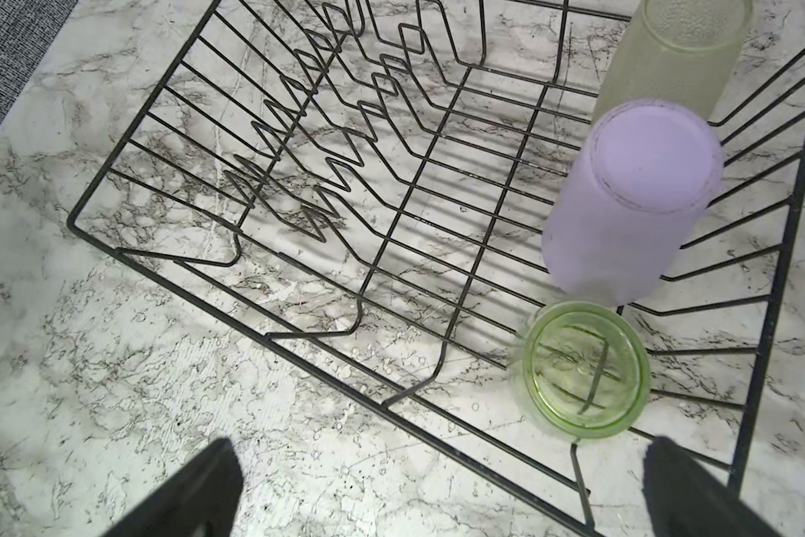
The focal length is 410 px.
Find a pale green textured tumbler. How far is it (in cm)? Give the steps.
Pixel: (673, 62)
Edges: (625, 32), (730, 76)
Span in pixels = √((730 − 625)² + (76 − 32)²) = 114 px
Physical span ≈ 6.4 cm
Depth = focal length × physical span ÷ span in pixels = 410 × 6.4 ÷ 114 = 23.0 cm
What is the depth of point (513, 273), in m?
0.343
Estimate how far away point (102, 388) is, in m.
0.389
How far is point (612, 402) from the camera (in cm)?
19.7
